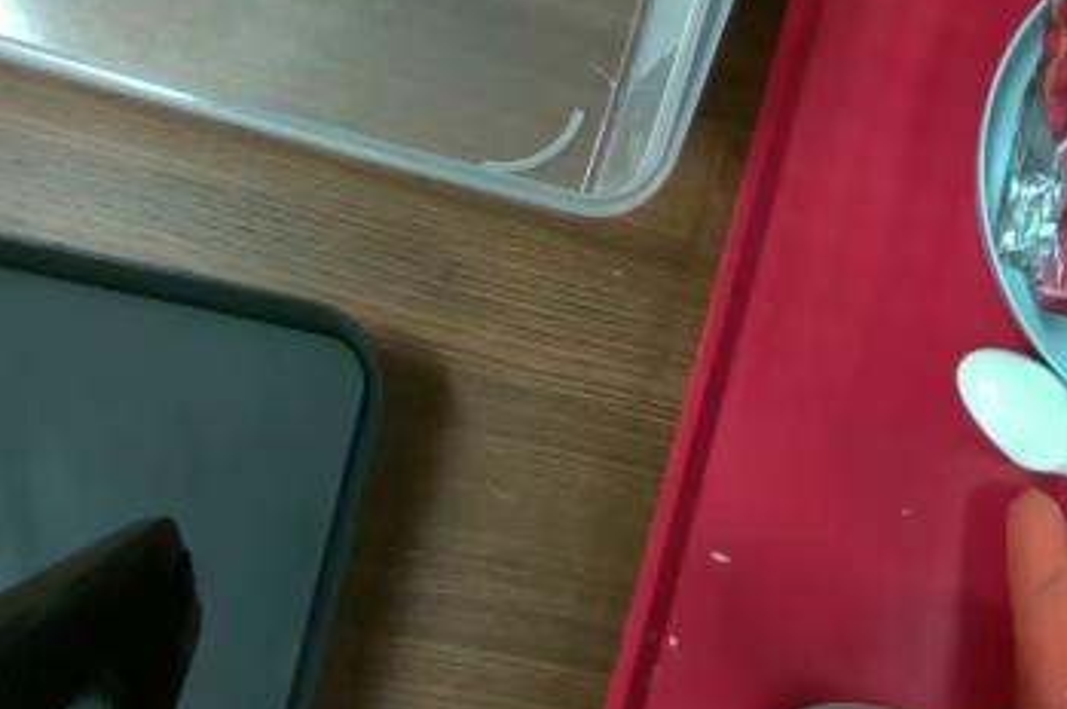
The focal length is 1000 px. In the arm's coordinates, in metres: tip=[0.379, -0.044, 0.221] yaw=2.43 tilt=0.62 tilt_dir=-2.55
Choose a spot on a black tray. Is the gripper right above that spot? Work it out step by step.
Black tray: at (41, 429)
Where the gripper would land: (545, 424)
Offset right in the image ≈ -0.150 m
Offset up in the image ≈ -0.001 m
Image right, in the arm's axes = (cos(yaw), sin(yaw)) = (cos(2.43), sin(2.43)) = (-0.757, 0.653)
Image up, in the arm's axes = (-sin(yaw), cos(yaw)) = (-0.653, -0.757)
Move = offset right × image right + offset up × image up = -0.150 × (-0.757, 0.653) + (-0.001) × (-0.653, -0.757) = (0.114, -0.097) m
New position = tip + move = (0.379, -0.044) + (0.114, -0.097) = (0.493, -0.141) m
Length of the move = √(0.114² + (-0.097)²) = 0.150 m
Lined up (within 0.02 m)? 0.150 ≥ 0.02, so no
